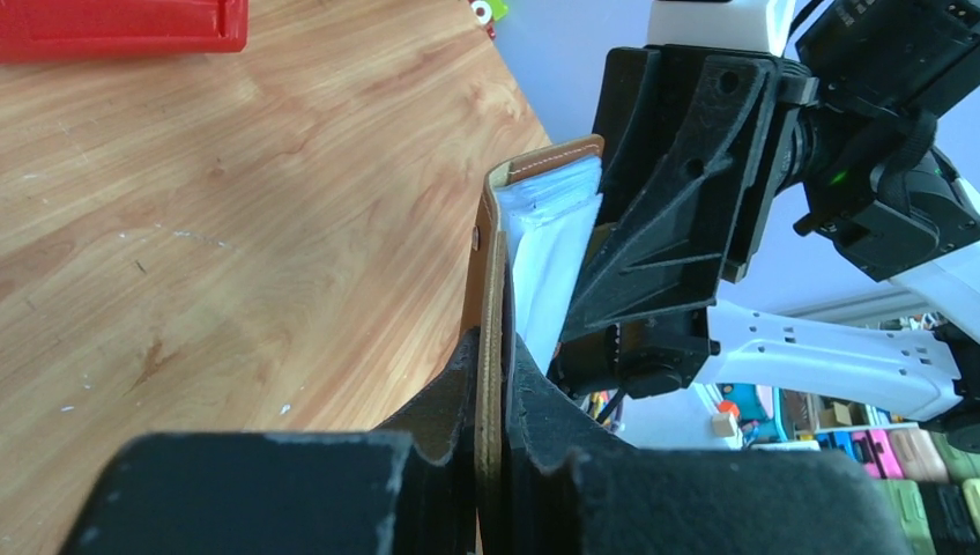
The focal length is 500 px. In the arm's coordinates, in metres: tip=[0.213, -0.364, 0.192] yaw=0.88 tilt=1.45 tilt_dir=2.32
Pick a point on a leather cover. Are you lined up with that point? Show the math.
Leather cover: pixel (566, 153)
Going straight down, the gripper lands at: (233, 426)
Offset right in the picture ≈ -0.008 m (measured parallel to the ground, though from here the point appears right of the landing spot)
Offset up in the picture ≈ 0.048 m
Picture right, in the arm's axes = (cos(yaw), sin(yaw)) = (cos(0.88), sin(0.88)) = (0.637, 0.771)
Picture up, in the arm's axes = (-sin(yaw), cos(yaw)) = (-0.771, 0.637)
Move = offset right * picture right + offset up * picture up = -0.008 * (0.637, 0.771) + 0.048 * (-0.771, 0.637) = (-0.042, 0.024) m
New position = tip + move = (0.213, -0.364) + (-0.042, 0.024) = (0.171, -0.340) m
Length of the move = sqrt((-0.042)^2 + 0.024^2) = 0.048 m
Lined up (within 0.02 m)? 0.048 >= 0.02, so no
